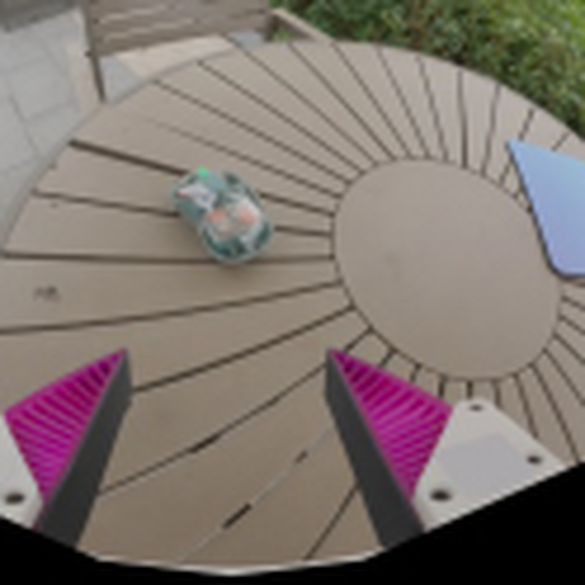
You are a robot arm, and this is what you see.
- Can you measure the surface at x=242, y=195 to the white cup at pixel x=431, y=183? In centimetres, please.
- No white cup in view, so I can't say.
